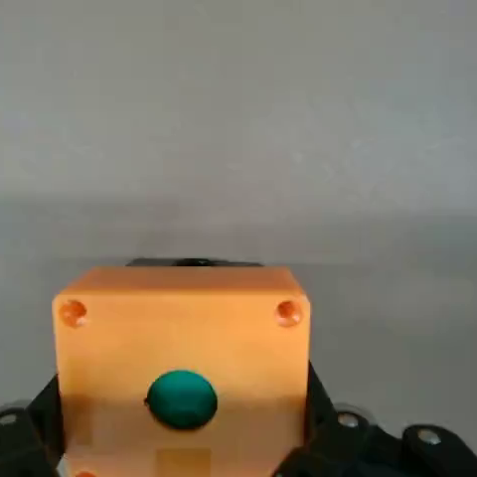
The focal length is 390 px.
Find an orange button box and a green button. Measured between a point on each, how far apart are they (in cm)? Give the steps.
Orange button box: at (181, 362), depth ≈ 11.6 cm
Green button: at (181, 399), depth ≈ 11.8 cm
Offset across the image ≈ 1.2 cm
Depth offset = 11.8 − 11.6 = 0.2 cm
Distance = √(offset across the image² + depth offset²) = √(1.2² + 0.2²) = 1.2 cm
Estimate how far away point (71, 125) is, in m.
0.19
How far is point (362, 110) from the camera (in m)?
0.18
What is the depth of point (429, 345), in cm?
20.3
